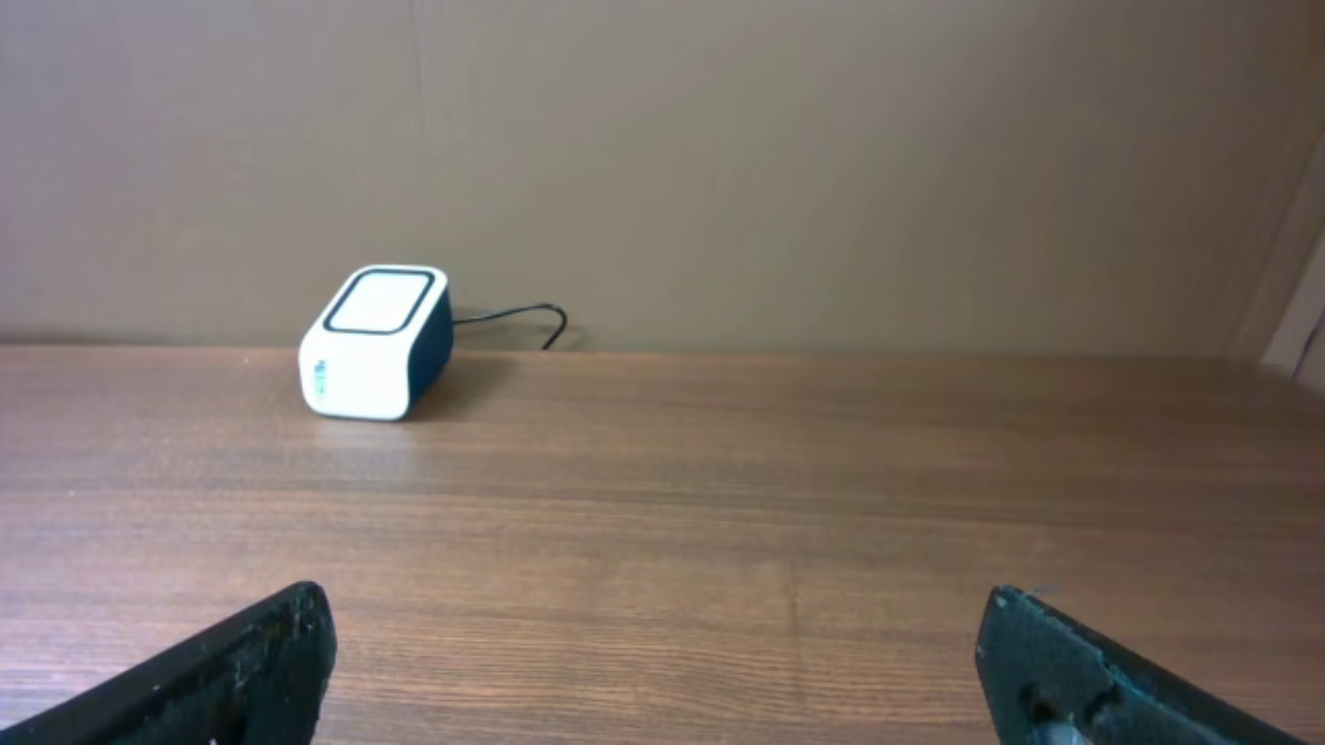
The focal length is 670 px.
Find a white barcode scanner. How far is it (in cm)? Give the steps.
Location: (379, 340)
Opposite edges: (303, 342), (452, 342)
Apparent span = 452 - 303 = 149 px
Physical span: about 11.3 cm
Distance = focal length * physical span / apparent span = 670 * 11.3 / 149 = 50.8 cm
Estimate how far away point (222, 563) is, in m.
0.373
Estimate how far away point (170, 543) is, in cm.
38.9
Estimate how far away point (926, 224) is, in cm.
58.7
